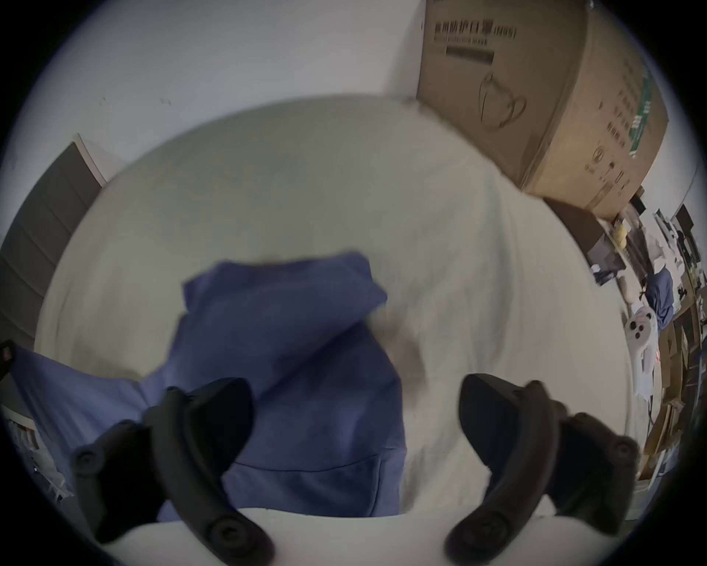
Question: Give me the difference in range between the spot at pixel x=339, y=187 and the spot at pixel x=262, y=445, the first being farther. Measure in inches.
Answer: 4.8 in

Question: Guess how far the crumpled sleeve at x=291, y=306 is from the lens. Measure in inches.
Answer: 5.2 in

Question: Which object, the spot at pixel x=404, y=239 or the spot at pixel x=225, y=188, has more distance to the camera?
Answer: The spot at pixel x=225, y=188

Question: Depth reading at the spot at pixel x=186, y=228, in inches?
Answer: 7.7 in

